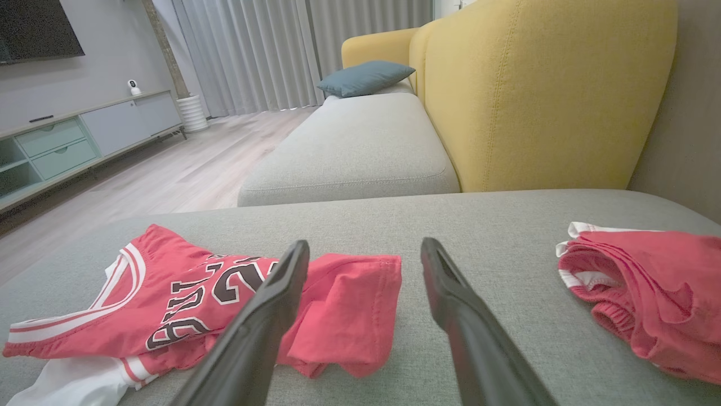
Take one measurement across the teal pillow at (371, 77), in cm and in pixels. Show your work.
Physical size ≈ 51.6 cm
Endpoints: (325, 91), (408, 66)
Size in pixels = sqrt((408 - 325)^2 + (91 - 66)^2) = 87 px
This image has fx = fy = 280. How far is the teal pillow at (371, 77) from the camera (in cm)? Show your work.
Depth = focal length * physical size / size in pixels = 280 * 51.6 / 87 = 166.1 cm
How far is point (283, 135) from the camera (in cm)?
248.4
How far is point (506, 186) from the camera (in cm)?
54.7
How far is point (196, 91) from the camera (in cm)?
348.7
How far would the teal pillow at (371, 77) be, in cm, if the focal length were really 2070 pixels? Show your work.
Depth = focal length * physical size / size in pixels = 2070 * 51.6 / 87 = 1227.7 cm
